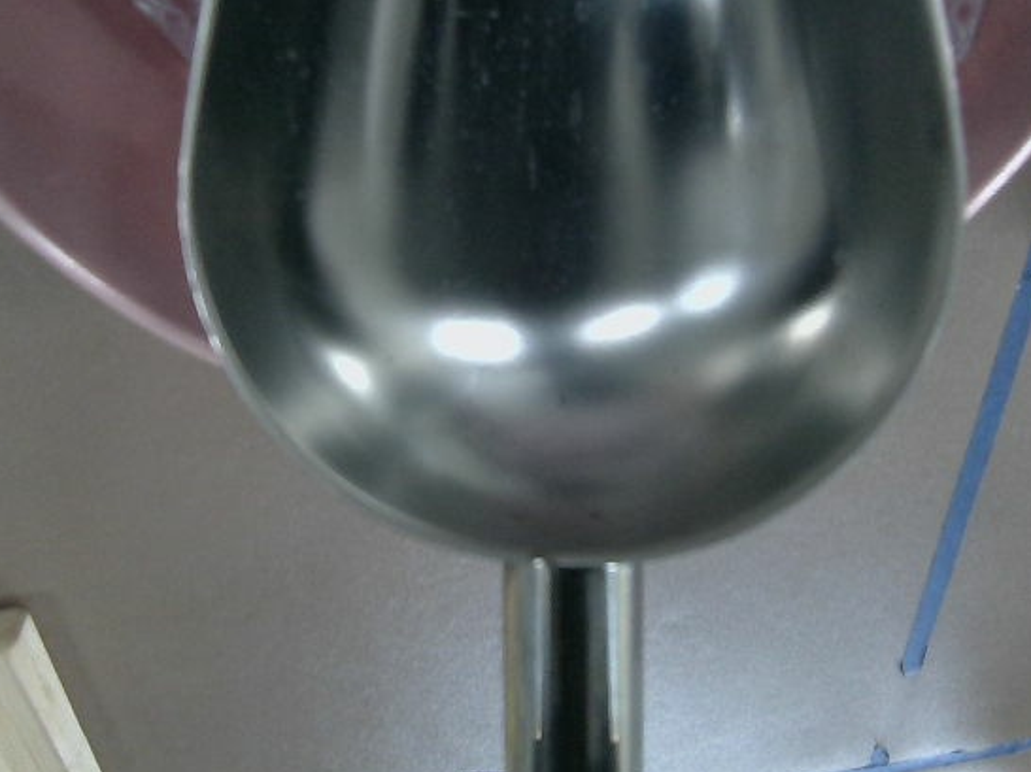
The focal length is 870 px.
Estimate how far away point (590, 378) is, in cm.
12.0
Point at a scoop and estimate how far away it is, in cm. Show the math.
Pixel: (573, 197)
Endpoints: (223, 358), (916, 358)
Span in the image = 916 - 223 = 693 px
Physical span ≈ 9.6 cm
Distance = focal length × physical span / span in the image = 870 × 9.6 / 693 = 12.1 cm
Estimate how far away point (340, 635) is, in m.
0.319
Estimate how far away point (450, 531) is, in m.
0.111
